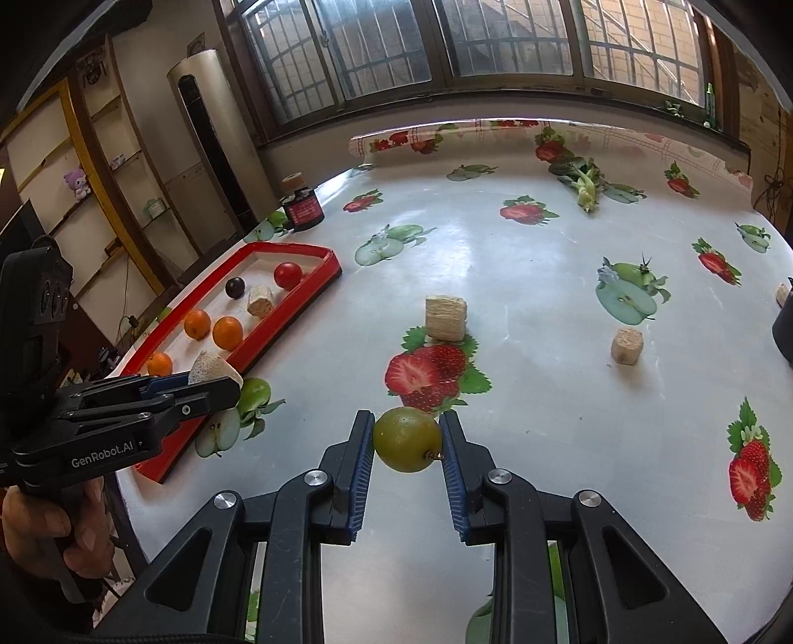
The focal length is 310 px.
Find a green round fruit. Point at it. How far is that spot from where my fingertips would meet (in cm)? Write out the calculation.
Where the fingertips would meet: pixel (407, 425), depth ~ 12.9 cm
Green round fruit: pixel (408, 439), depth ~ 10.9 cm
Forward = object depth - fingertip depth = 10.9 - 12.9 = -2.0 cm
Right of the fingertips ~ 0.0 cm
Down from the fingertips ~ 0.0 cm
Distance = sqrt(forward**2 + right**2 + down**2) = sqrt((-2.0)**2 + 0.0**2 + 0.0**2) = 2.0 cm
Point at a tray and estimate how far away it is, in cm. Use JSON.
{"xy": [291, 302], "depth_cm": 27.6}
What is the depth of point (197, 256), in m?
1.750
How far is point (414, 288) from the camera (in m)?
0.283
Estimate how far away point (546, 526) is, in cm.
6.3
